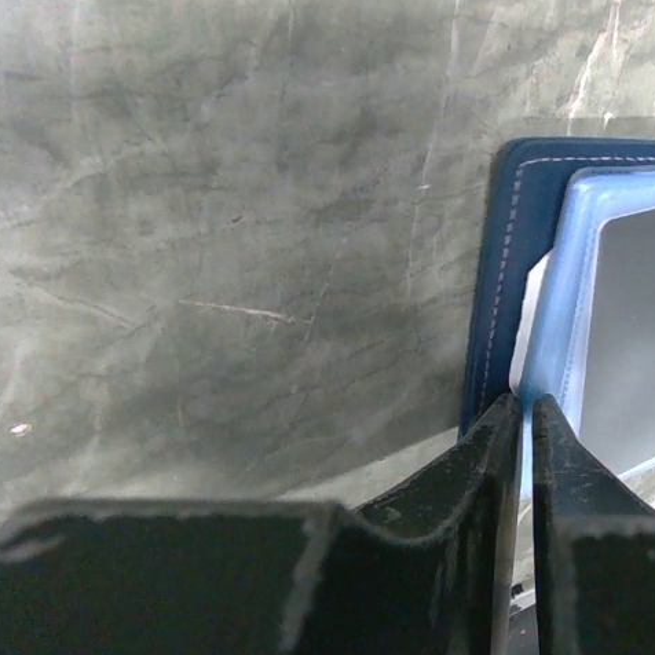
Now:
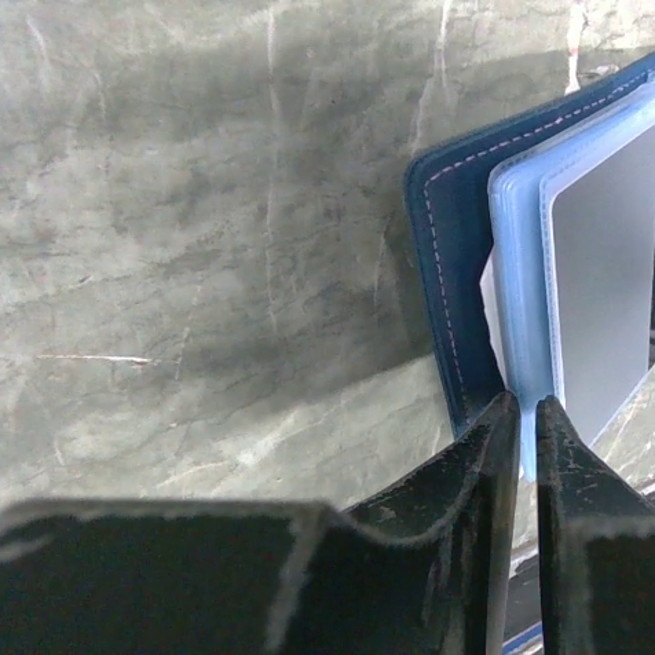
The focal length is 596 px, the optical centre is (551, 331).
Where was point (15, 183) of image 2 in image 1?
[192, 103]
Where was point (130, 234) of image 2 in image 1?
[290, 173]
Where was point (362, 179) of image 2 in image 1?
[518, 138]
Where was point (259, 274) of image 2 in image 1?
[405, 231]
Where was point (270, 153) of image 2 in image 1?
[439, 98]
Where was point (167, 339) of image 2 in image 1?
[304, 294]
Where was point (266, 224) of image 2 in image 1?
[421, 177]
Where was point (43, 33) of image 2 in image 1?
out of view
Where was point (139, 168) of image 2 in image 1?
[312, 99]
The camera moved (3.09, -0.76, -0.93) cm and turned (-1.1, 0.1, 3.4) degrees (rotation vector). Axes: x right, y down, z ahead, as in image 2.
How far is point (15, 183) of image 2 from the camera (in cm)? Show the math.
Same point in image 1: (192, 103)
Lens distortion: too large to triangulate
Depth by eye ≈ 9.2 cm
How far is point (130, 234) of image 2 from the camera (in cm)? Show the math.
Same point in image 1: (290, 173)
Lens distortion: too large to triangulate
Depth by eye ≈ 10.4 cm
